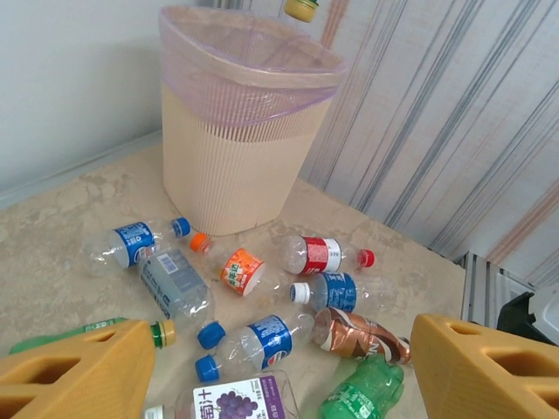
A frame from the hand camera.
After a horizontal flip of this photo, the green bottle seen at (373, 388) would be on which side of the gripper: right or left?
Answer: left
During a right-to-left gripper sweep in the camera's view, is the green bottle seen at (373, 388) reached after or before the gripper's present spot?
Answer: before
